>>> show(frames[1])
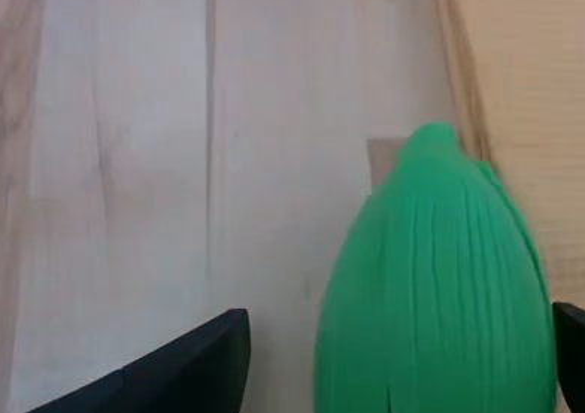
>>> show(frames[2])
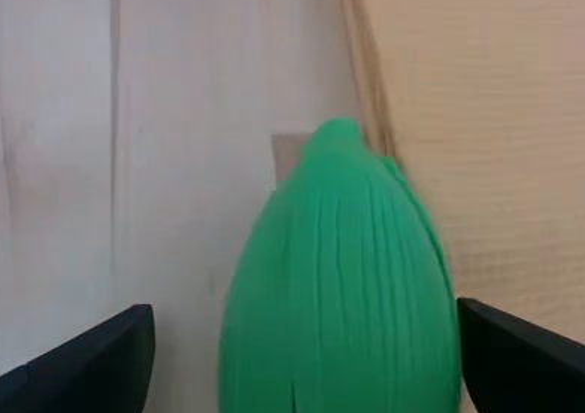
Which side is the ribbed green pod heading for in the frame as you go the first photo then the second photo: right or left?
Left
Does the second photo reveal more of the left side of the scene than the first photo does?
No
